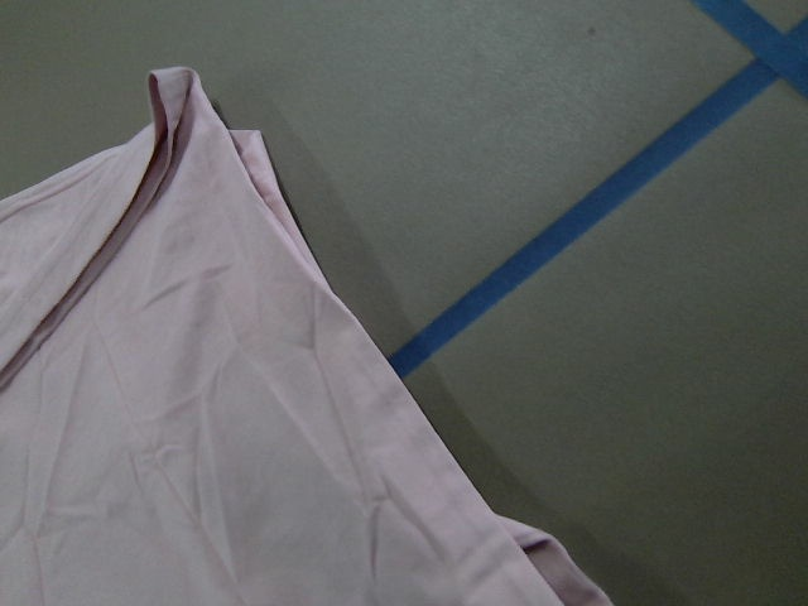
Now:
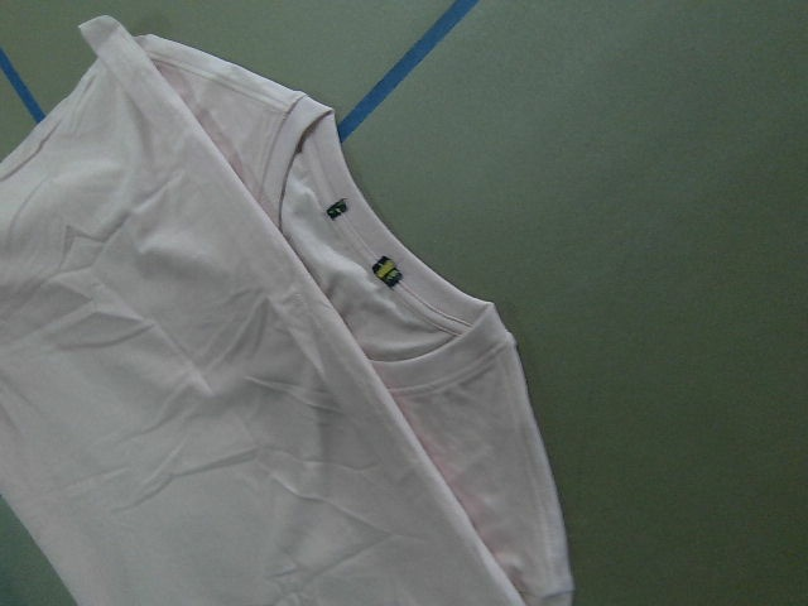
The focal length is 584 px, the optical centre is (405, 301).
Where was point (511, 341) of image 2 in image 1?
out of view
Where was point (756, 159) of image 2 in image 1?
out of view
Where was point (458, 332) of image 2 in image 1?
out of view
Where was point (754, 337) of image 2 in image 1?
out of view
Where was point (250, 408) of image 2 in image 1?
out of view
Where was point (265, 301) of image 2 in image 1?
out of view
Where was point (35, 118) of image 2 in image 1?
out of view
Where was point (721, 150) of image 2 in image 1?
out of view
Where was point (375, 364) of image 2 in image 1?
out of view
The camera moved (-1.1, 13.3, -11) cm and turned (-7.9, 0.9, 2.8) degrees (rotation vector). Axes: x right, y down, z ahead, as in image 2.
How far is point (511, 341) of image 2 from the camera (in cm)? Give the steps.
Same point in image 1: out of view, so can't triangulate
Depth ≈ 31.1 cm
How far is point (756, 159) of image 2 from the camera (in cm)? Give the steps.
Same point in image 1: out of view, so can't triangulate
Depth ≈ 27.0 cm
